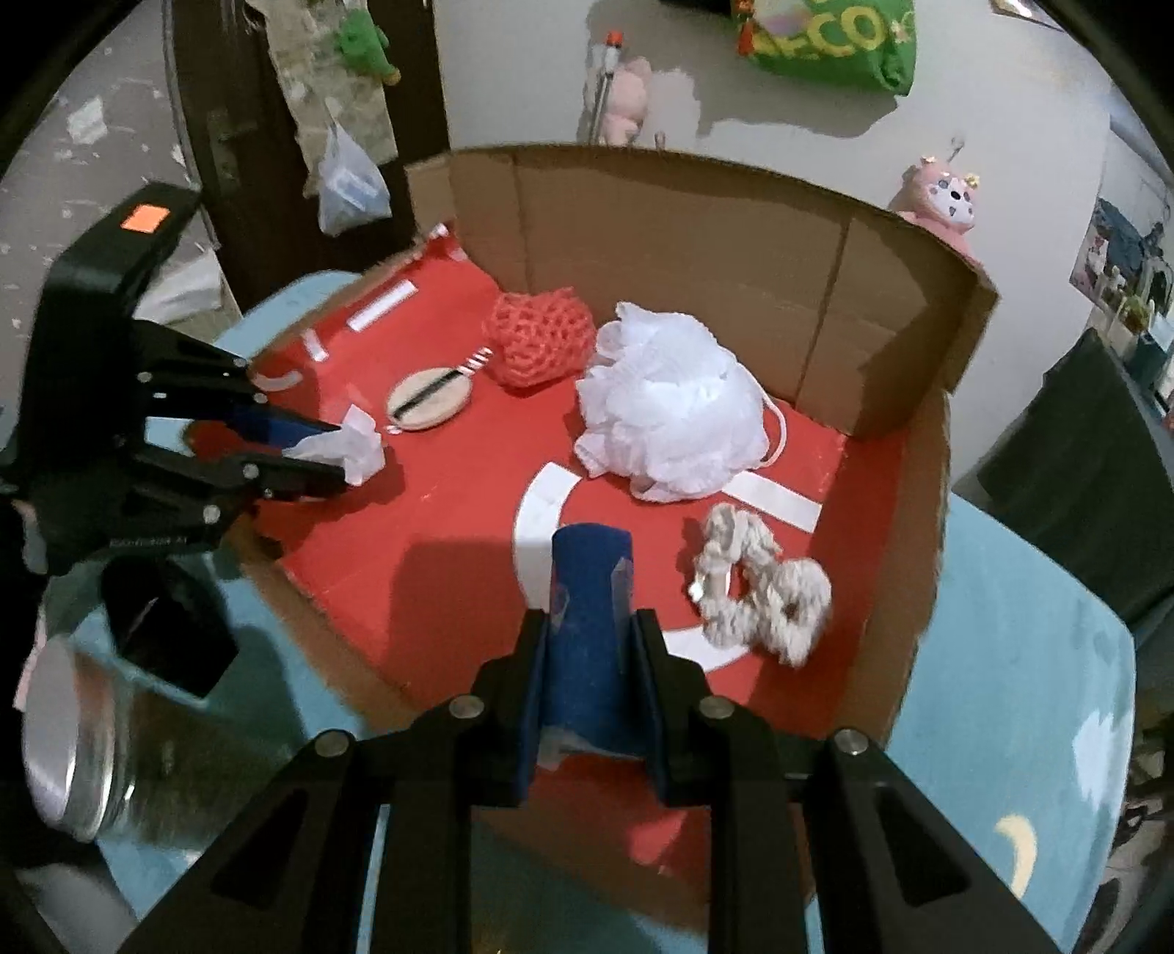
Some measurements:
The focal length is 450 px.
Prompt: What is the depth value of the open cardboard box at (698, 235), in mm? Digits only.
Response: 208

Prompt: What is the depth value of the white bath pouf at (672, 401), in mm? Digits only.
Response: 178

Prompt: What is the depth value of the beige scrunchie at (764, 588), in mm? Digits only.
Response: 165

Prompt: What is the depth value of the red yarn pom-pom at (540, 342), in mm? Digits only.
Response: 227

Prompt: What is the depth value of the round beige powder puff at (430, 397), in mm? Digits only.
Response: 252

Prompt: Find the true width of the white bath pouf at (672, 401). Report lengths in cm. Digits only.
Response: 8.6

